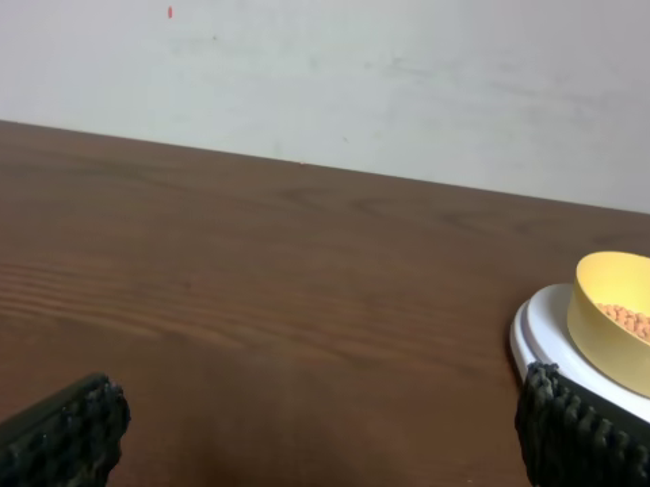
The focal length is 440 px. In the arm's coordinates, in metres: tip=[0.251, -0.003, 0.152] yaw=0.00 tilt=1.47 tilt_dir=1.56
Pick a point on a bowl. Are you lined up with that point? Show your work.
Bowl: at (626, 279)
Where the gripper would land if lowered vertically: below the picture
Error right in the picture ≈ 0.251 m
Error up in the picture ≈ 0.213 m
Picture right, in the arm's axes = (cos(yaw), sin(yaw)) = (cos(0.00), sin(0.00)) = (1.000, 0.000)
Picture up, in the arm's axes = (-sin(yaw), cos(yaw)) = (0.000, 1.000)
Move = error right × picture right + error up × picture up = 0.251 × (1.000, 0.000) + 0.213 × (0.000, 1.000) = (0.251, 0.213) m
Goal = tip + move = (0.251, -0.003) + (0.251, 0.213) = (0.502, 0.210) m
Distance to move = √(0.251² + 0.213²) = 0.329 m
Lined up (within 0.02 m)? 0.329 ≥ 0.02, so no
